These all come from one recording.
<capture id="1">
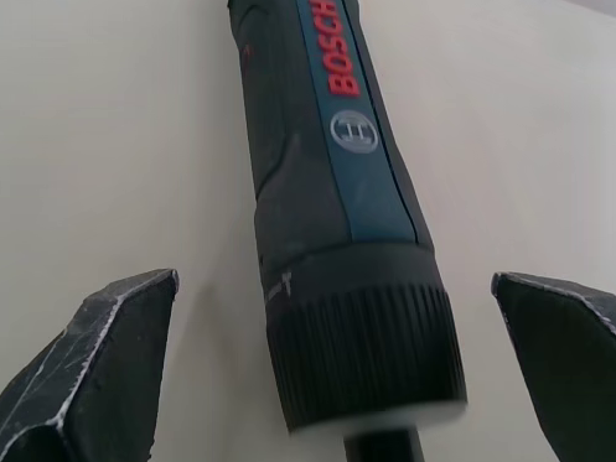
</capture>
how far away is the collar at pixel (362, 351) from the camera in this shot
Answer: 8.2 cm
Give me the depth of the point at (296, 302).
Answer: 8.8 cm
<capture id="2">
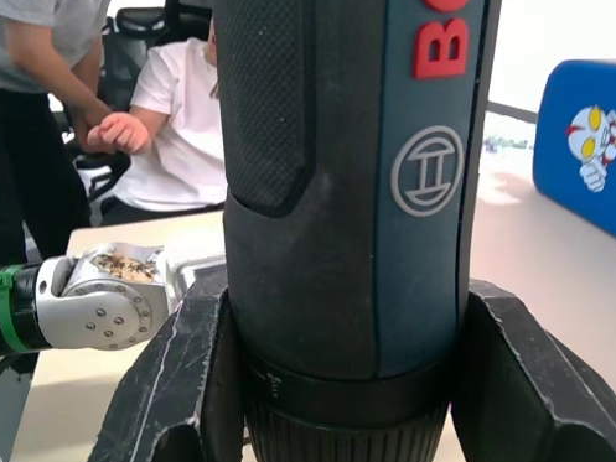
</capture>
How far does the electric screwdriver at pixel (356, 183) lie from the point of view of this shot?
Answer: 5.8 cm
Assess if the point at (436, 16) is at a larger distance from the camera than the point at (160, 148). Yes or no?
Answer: no
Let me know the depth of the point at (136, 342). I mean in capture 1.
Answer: 7.9 cm
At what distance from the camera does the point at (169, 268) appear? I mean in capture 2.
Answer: 26.6 cm
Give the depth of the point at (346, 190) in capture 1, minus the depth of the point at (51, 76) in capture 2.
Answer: -95.0 cm
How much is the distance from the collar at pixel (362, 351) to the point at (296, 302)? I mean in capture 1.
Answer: 1.5 cm
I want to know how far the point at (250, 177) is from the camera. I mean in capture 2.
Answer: 6.3 cm
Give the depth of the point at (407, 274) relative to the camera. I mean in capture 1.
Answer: 8.7 cm
